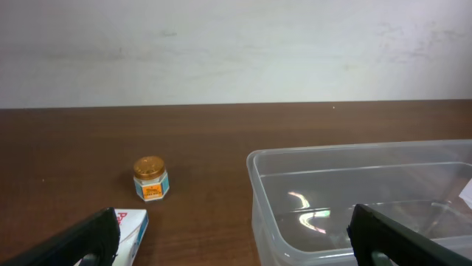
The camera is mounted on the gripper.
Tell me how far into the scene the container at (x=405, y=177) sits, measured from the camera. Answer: 13.0 in
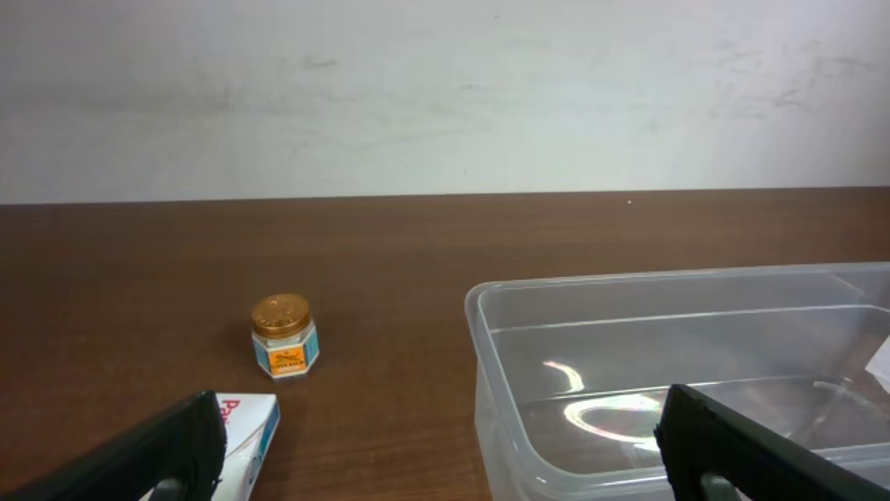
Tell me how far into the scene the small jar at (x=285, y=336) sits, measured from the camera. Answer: 12.0 in
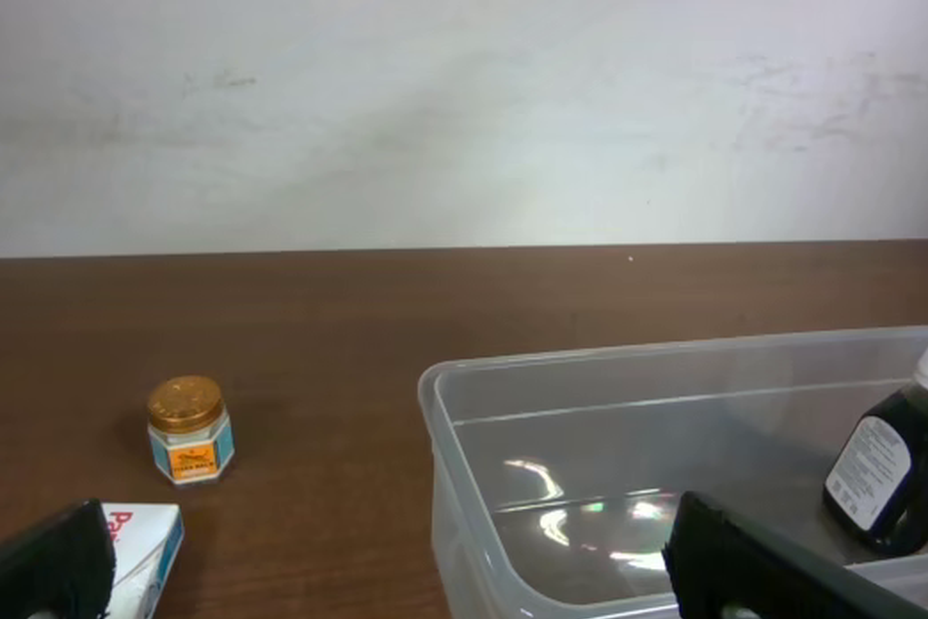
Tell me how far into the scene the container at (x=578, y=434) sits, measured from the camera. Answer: 11.6 in
